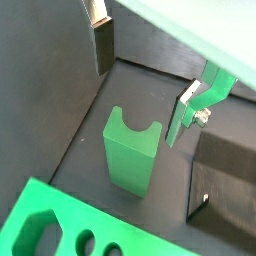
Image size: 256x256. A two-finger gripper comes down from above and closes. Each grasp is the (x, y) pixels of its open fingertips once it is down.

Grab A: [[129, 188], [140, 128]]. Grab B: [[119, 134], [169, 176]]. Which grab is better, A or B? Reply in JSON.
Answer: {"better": "A", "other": "finger_hits_object"}

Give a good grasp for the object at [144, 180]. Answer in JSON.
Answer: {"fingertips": [[107, 177], [164, 131]]}

